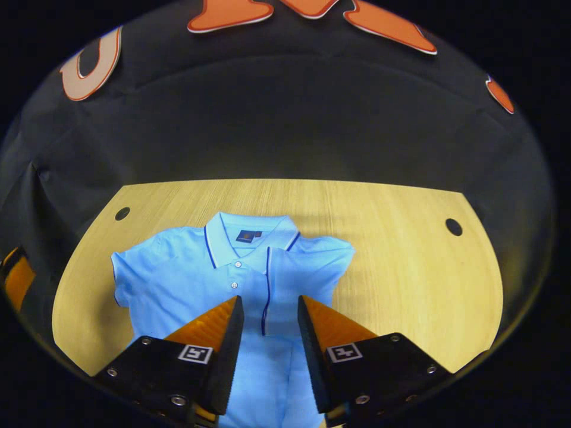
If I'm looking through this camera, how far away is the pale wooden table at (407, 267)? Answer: 25.4 cm
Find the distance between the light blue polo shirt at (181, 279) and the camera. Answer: 25.6 cm
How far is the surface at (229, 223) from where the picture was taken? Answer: 34.6 cm
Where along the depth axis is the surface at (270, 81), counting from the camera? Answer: 21.9 cm
